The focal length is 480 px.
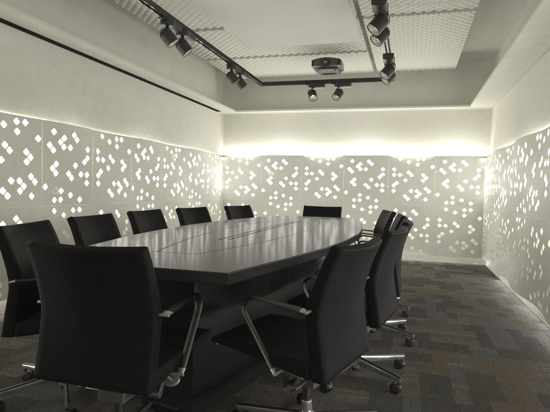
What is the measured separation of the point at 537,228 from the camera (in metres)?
3.40

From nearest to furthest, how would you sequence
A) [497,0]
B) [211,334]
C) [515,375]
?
[211,334] < [515,375] < [497,0]

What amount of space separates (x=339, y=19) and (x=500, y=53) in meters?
3.18

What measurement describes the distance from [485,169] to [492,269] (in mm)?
1470

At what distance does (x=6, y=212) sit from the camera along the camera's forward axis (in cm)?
327

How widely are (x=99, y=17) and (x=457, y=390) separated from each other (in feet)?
13.4

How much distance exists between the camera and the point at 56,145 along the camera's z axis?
3725 millimetres

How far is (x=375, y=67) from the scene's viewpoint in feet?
21.4

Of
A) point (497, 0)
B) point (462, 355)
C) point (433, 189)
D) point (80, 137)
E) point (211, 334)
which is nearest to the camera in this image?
point (211, 334)

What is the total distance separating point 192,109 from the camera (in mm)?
6124

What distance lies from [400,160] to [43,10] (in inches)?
180

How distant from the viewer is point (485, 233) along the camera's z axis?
19.0ft

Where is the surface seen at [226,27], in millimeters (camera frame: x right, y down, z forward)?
(-366, -1363, 3624)

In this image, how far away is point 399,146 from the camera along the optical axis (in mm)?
6456

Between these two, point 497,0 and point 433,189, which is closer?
point 497,0

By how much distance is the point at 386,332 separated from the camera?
3.14 metres

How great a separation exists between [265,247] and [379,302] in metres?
0.58

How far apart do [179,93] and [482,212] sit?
404 cm

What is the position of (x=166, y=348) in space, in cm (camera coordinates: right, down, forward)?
(-37, 48, 161)

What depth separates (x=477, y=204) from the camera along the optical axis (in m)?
6.09

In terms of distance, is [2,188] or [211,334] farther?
[2,188]

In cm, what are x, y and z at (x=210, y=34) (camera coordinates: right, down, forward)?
(-67, -177, 490)

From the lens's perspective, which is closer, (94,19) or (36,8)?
(36,8)
